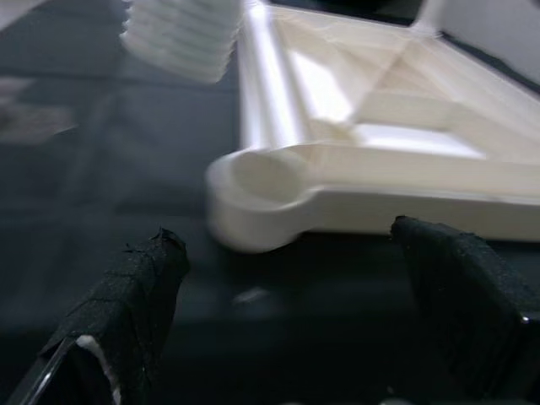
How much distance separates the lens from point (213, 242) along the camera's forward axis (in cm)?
19.3

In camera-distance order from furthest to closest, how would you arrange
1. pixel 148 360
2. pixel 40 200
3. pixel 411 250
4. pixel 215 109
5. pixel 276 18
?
pixel 276 18, pixel 215 109, pixel 40 200, pixel 411 250, pixel 148 360

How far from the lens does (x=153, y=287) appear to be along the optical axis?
75 millimetres

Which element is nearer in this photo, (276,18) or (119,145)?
(119,145)

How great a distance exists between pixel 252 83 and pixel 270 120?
0.08 metres

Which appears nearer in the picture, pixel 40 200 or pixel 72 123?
pixel 40 200

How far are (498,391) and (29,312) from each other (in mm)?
176

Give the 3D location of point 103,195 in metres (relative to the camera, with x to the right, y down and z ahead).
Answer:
(-0.105, -0.005, 0.209)

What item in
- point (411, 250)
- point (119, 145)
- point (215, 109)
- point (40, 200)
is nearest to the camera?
point (411, 250)

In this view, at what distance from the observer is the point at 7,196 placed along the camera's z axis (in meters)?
0.20

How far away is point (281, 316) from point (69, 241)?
0.391 feet

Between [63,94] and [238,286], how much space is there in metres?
0.23

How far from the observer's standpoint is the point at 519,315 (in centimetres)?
5.9

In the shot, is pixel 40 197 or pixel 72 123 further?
pixel 72 123

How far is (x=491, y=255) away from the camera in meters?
0.07

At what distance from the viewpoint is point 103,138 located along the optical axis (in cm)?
25.0

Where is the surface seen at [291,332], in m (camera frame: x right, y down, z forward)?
(0.009, 0.063, 0.169)

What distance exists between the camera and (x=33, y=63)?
314 mm

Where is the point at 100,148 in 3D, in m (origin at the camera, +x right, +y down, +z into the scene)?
(-0.123, -0.040, 0.242)

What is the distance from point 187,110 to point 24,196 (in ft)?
0.47

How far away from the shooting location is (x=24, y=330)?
146 mm

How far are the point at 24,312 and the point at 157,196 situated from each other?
0.09 meters

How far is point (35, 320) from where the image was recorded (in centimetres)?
15.0
